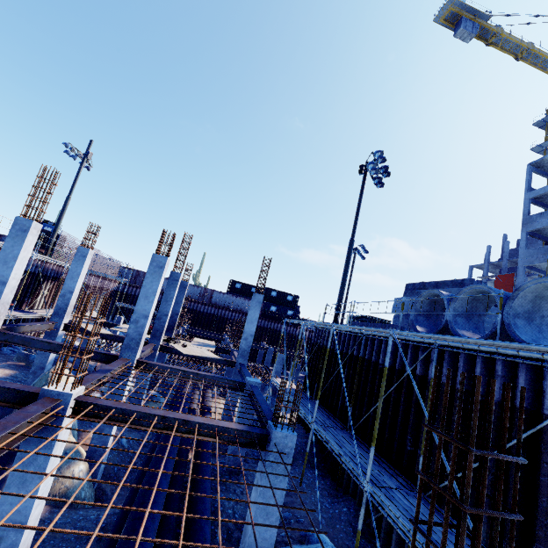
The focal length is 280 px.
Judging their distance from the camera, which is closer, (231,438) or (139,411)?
(139,411)

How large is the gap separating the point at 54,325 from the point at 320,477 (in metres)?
14.8

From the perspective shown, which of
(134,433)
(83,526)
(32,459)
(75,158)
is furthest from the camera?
(75,158)

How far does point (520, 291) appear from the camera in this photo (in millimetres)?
6993

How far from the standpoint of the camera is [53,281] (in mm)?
23172

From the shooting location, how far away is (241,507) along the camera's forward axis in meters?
9.10

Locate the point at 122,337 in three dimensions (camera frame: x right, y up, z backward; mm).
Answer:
(-8330, -3506, -15416)

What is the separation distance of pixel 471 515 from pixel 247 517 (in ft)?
16.5

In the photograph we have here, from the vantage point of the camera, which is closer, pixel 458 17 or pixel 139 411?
pixel 139 411

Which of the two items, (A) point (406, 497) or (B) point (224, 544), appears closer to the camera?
(A) point (406, 497)

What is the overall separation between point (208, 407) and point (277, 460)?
10234 mm

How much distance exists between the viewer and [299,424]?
16.3m

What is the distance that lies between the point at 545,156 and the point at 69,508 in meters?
47.5

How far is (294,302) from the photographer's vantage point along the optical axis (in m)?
48.1

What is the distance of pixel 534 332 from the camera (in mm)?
7080

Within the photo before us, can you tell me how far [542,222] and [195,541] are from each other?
39.7 metres

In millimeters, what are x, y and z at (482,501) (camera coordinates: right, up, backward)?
(1568, -1708, -2118)

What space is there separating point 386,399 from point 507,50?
59.1 meters

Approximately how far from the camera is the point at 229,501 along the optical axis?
9.11 metres

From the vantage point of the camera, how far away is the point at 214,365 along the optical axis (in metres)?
23.8

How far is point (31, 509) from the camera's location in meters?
5.45

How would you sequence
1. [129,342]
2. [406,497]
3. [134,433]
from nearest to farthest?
1. [406,497]
2. [129,342]
3. [134,433]

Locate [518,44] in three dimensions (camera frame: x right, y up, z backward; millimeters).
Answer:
(36079, 33871, -41605)
